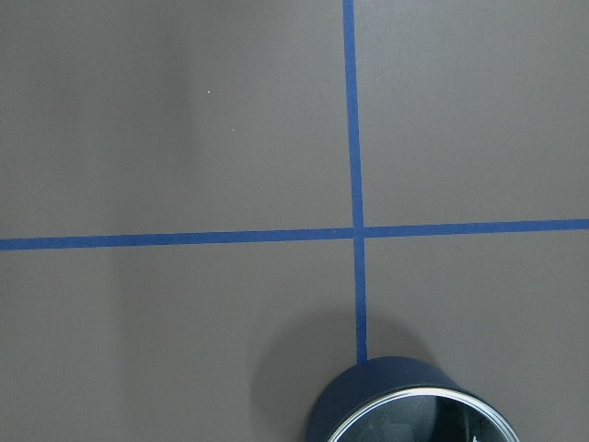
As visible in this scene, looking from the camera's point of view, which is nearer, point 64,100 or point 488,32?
point 64,100

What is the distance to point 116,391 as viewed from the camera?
404mm

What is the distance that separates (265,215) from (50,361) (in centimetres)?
23.1

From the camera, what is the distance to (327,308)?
420 millimetres

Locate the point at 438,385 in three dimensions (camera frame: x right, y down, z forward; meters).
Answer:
(0.080, 0.126, 0.344)

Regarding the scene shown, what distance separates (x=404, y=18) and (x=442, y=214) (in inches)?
7.38

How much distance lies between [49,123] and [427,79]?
34.6 cm

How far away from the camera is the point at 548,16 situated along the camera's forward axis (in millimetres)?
435

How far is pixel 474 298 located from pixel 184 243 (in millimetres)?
277

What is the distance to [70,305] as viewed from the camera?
15.75 inches

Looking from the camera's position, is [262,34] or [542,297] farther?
[542,297]

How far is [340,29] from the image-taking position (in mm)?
418

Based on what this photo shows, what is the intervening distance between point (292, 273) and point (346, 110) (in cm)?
16.0

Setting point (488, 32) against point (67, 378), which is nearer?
point (67, 378)

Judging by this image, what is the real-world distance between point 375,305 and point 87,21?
366 mm

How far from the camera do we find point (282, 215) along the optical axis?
16.36 inches

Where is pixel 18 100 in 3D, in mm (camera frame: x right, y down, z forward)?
(-278, -106, 395)

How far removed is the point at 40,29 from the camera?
0.395 meters

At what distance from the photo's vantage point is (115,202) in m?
0.403

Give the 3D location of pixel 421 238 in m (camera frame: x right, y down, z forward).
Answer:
(0.084, 0.016, 0.427)

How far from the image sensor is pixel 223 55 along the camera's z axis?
409 millimetres
